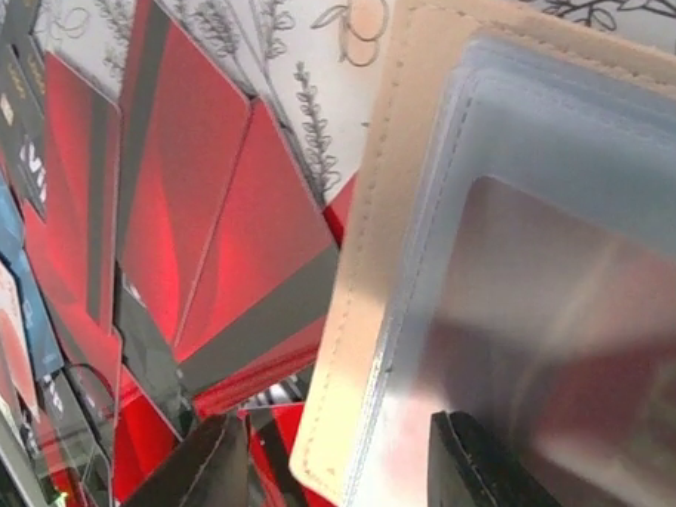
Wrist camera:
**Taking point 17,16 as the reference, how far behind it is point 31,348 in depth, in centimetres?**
9.4

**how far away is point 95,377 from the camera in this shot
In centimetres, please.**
25.1

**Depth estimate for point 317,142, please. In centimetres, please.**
12.3

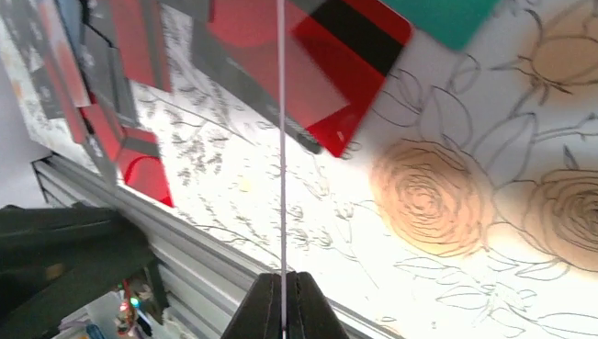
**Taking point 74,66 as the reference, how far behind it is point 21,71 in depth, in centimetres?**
15.2

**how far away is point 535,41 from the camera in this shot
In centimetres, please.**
8.8

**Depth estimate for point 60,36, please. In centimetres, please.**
29.7

